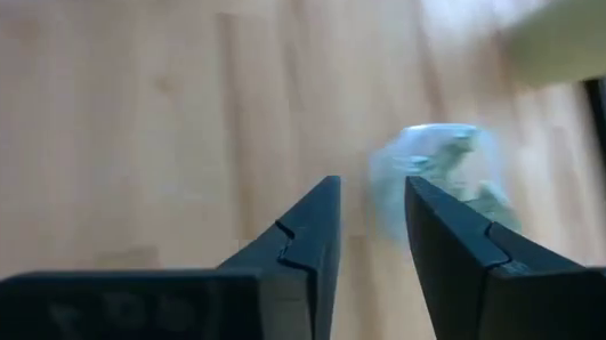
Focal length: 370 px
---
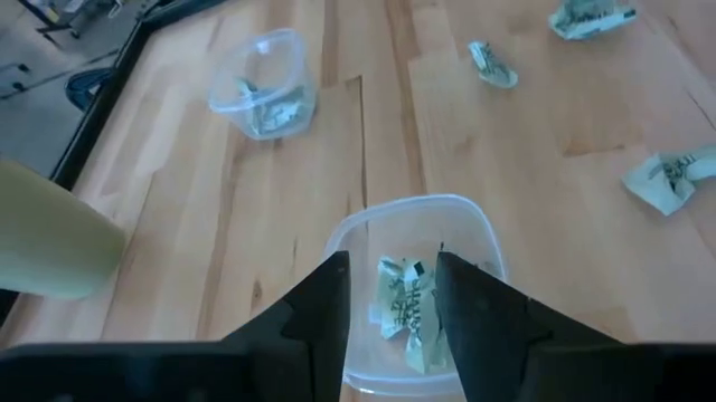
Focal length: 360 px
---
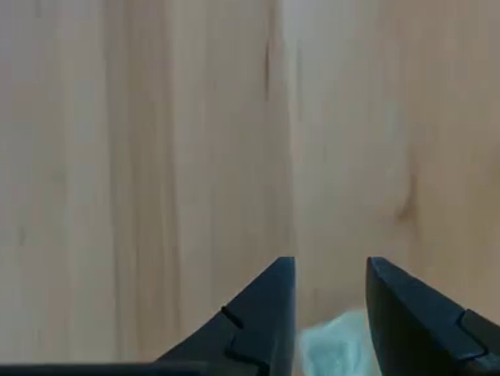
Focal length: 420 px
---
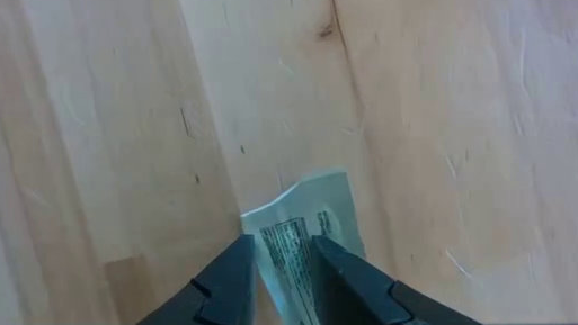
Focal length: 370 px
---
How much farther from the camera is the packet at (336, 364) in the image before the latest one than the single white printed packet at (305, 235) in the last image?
3.6 centimetres
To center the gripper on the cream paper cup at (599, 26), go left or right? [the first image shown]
right
